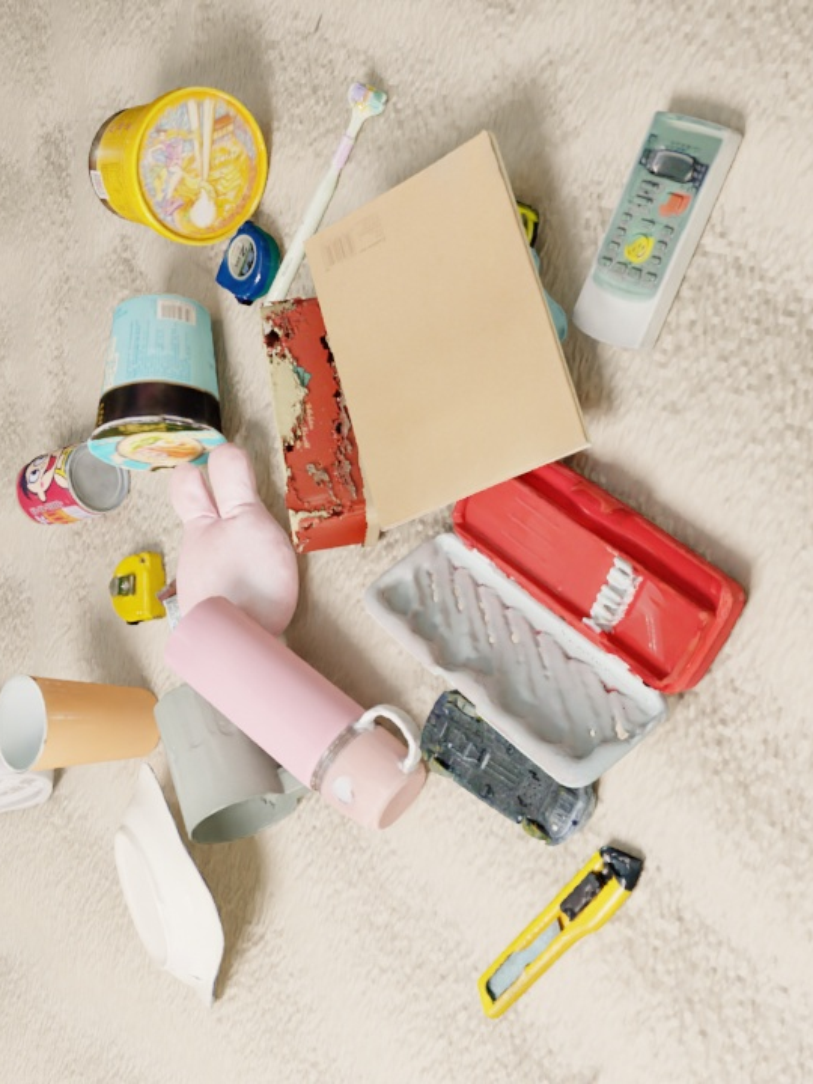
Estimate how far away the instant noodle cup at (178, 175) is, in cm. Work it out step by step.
Opposite edges: (88, 165), (269, 166)
True size across the line of sight ≈ 14.5 cm
Size in pixels = √((269 - 88)² + (166 - 165)²) = 181 px
Focal length ≈ 1380 px
Distance = focal length · true size / size in pixels = 1380 · 14.5 / 181 = 110.6 cm
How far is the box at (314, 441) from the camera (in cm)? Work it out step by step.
Opposite edges: (295, 299), (332, 548)
True size across the line of sight ≈ 17.4 cm
Size in pixels = √((332 - 295)² + (548 - 299)²) = 252 px
Distance = focal length · true size / size in pixels = 1380 · 17.4 / 252 = 95.3 cm
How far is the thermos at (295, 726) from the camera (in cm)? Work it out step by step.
Opposite edges: (178, 619), (415, 800)
True size across the line of sight ≈ 20.4 cm
Size in pixels = √((415 - 178)² + (800 - 619)²) = 298 px
Distance = focal length · true size / size in pixels = 1380 · 20.4 / 298 = 94.5 cm
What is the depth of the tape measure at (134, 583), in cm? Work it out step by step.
Opposite edges: (138, 551), (138, 624)
True size across the line of sight ≈ 6.2 cm
Size in pixels = 624 - 551 = 73 px
Distance = focal length · true size / size in pixels = 1380 · 6.2 / 73 = 117.2 cm
